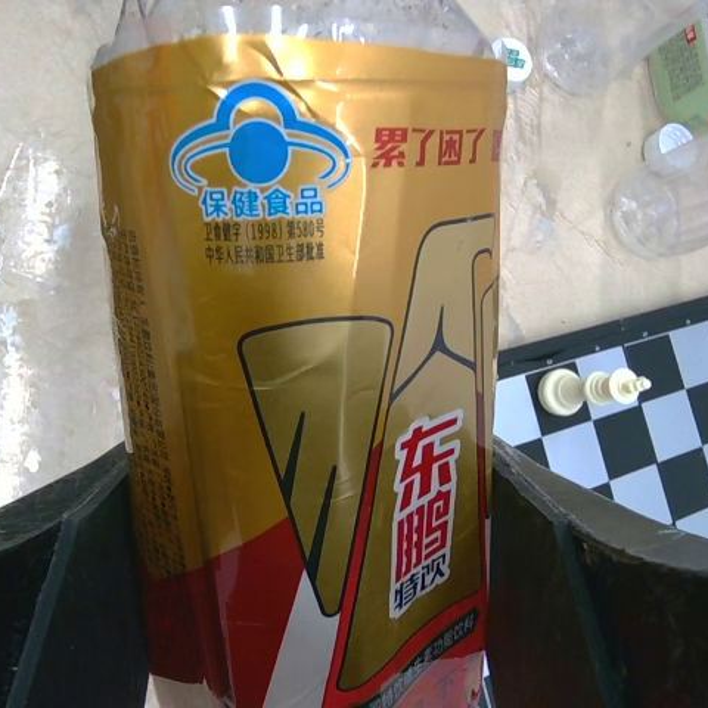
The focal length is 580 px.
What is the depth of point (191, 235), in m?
0.068
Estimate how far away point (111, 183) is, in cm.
7.4
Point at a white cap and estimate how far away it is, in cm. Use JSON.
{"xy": [521, 55], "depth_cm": 35.5}
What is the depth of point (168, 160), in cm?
6.6
